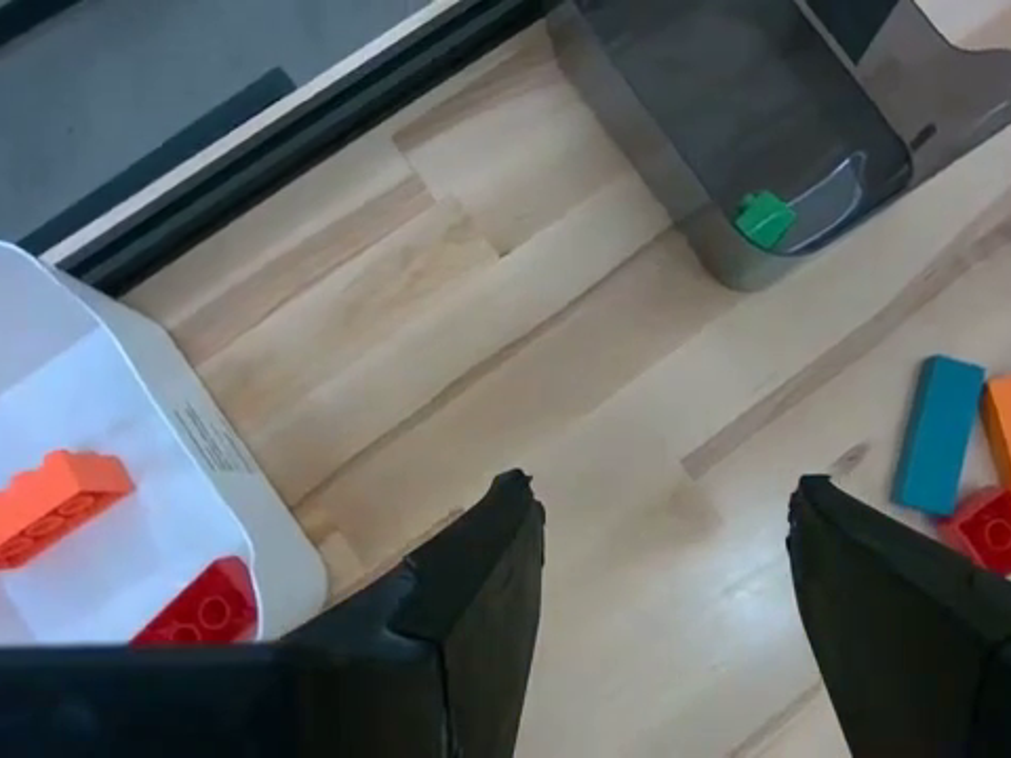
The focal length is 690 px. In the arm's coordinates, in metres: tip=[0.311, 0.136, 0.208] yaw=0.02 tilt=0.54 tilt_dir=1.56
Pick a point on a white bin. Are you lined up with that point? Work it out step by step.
White bin: at (53, 422)
Going straight down, the gripper lands at: (621, 512)
Gap right in the picture ≈ -0.272 m
Gap up in the picture ≈ 0.043 m
Picture right, in the arm's axes = (cos(yaw), sin(yaw)) = (cos(0.02), sin(0.02)) = (1.000, 0.020)
Picture up, in the arm's axes = (-sin(yaw), cos(yaw)) = (-0.020, 1.000)
Move = gap right × picture right + gap up × picture up = -0.272 × (1.000, 0.020) + 0.043 × (-0.020, 1.000) = (-0.273, 0.038) m
Goal = tip + move = (0.311, 0.136) + (-0.273, 0.038) = (0.038, 0.174) m
Length of the move = √((-0.273)² + 0.038²) = 0.276 m
Lined up (within 0.02 m)? 0.276 ≥ 0.02, so no
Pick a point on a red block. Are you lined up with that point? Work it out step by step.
Red block: at (203, 611)
Going straight down, the gripper lands at: (621, 512)
Gap right in the picture ≈ -0.178 m
Gap up in the picture ≈ -0.040 m
Picture right, in the arm's axes = (cos(yaw), sin(yaw)) = (cos(0.02), sin(0.02)) = (1.000, 0.020)
Picture up, in the arm's axes = (-sin(yaw), cos(yaw)) = (-0.020, 1.000)
Move = gap right × picture right + gap up × picture up = -0.178 × (1.000, 0.020) + (-0.040) × (-0.020, 1.000) = (-0.177, -0.044) m
Goal = tip + move = (0.311, 0.136) + (-0.177, -0.044) = (0.134, 0.092) m
Length of the move = √((-0.177)² + (-0.044)²) = 0.182 m
Lined up (within 0.02 m)? 0.182 ≥ 0.02, so no
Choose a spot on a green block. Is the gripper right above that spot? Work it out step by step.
Green block: at (763, 215)
Going straight down, the gripper lands at: (621, 512)
Gap right in the picture ≈ 0.064 m
Gap up in the picture ≈ 0.130 m
Picture right, in the arm's axes = (cos(yaw), sin(yaw)) = (cos(0.02), sin(0.02)) = (1.000, 0.020)
Picture up, in the arm's axes = (-sin(yaw), cos(yaw)) = (-0.020, 1.000)
Move = gap right × picture right + gap up × picture up = 0.064 × (1.000, 0.020) + 0.130 × (-0.020, 1.000) = (0.061, 0.131) m
Goal = tip + move = (0.311, 0.136) + (0.061, 0.131) = (0.372, 0.267) m
Length of the move = √(0.061² + 0.131²) = 0.145 m
Lined up (within 0.02 m)? 0.145 ≥ 0.02, so no
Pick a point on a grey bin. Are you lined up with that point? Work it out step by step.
Grey bin: at (746, 106)
Going straight down, the gripper lands at: (621, 512)
Gap right in the picture ≈ 0.066 m
Gap up in the picture ≈ 0.207 m
Picture right, in the arm's axes = (cos(yaw), sin(yaw)) = (cos(0.02), sin(0.02)) = (1.000, 0.020)
Picture up, in the arm's axes = (-sin(yaw), cos(yaw)) = (-0.020, 1.000)
Move = gap right × picture right + gap up × picture up = 0.066 × (1.000, 0.020) + 0.207 × (-0.020, 1.000) = (0.062, 0.208) m
Goal = tip + move = (0.311, 0.136) + (0.062, 0.208) = (0.373, 0.344) m
Length of the move = √(0.062² + 0.208²) = 0.217 m
Lined up (within 0.02 m)? 0.217 ≥ 0.02, so no
